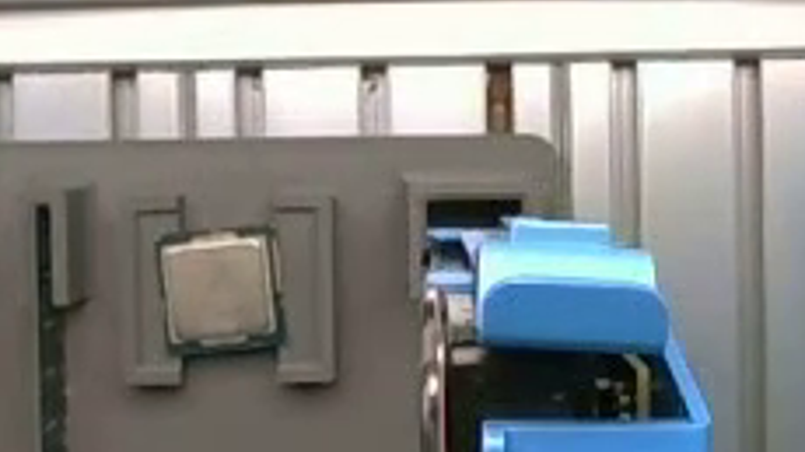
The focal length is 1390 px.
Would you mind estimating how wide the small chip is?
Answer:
34 mm.
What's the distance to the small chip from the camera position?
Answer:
422 mm.
